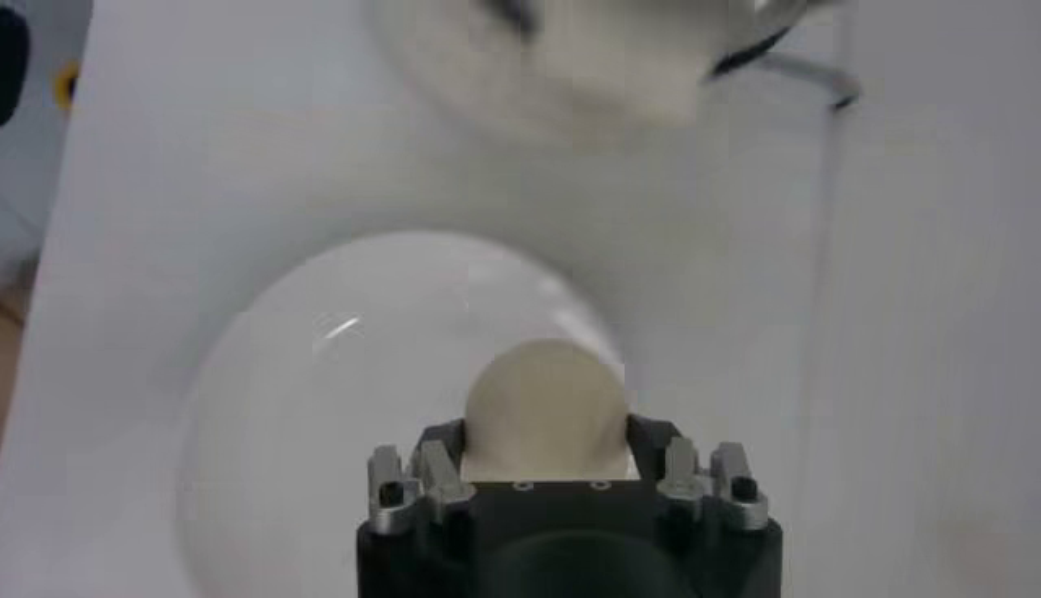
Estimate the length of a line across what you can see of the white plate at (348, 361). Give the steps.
True size ≈ 27.9 cm
Opposite edges: (184, 545), (529, 261)
Size in the image = √((529 − 184)² + (545 − 261)²) = 447 px
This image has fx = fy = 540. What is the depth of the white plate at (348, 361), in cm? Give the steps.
Depth = focal length × true size / size in the image = 540 × 27.9 / 447 = 33.7 cm
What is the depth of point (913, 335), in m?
0.542
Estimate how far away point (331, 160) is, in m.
0.368
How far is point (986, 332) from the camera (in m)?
0.577
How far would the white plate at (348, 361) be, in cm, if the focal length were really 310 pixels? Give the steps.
Depth = focal length × true size / size in the image = 310 × 27.9 / 447 = 19.3 cm
